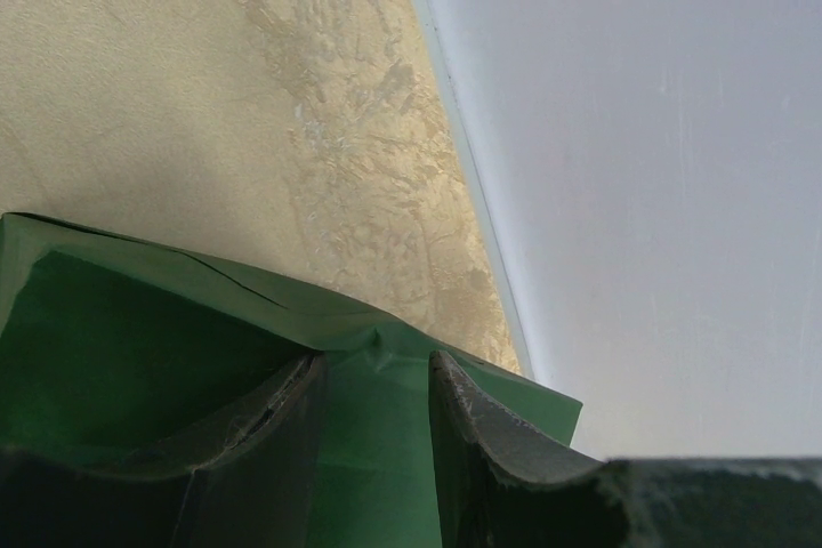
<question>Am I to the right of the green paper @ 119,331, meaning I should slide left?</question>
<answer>yes</answer>
